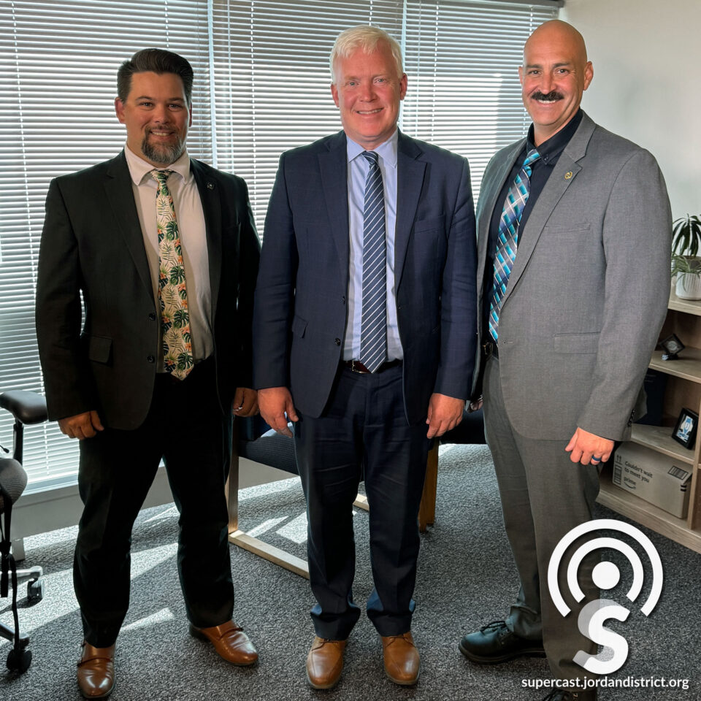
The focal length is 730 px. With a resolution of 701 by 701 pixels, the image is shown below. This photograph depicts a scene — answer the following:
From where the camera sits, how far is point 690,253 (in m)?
3.13

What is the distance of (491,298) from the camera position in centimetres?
209

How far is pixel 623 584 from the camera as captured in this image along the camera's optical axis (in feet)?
9.00

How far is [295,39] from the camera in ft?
10.8

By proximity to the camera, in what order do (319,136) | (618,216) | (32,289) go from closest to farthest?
(618,216) → (32,289) → (319,136)

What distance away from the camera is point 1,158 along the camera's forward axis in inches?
110

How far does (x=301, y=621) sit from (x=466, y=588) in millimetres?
633

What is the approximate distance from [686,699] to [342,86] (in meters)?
2.03

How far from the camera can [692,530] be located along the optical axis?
119 inches

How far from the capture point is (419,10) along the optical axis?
11.9 ft

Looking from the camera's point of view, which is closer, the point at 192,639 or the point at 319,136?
the point at 192,639

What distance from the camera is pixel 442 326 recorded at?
2076 mm

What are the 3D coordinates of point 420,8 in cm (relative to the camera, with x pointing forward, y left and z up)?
(363, -35, 170)

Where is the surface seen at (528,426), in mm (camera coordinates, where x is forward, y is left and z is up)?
(1985, -484, -206)

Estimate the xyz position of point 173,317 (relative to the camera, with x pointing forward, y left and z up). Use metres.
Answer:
(2.07, 0.50, 0.09)

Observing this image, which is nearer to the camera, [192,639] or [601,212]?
[601,212]

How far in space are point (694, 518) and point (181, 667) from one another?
83.1 inches

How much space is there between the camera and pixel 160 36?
9.82 ft

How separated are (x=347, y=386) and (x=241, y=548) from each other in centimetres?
128

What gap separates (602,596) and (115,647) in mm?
1713

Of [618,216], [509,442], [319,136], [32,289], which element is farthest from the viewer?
[319,136]

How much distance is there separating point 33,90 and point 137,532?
1835 millimetres

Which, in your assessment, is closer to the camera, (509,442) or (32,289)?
(509,442)
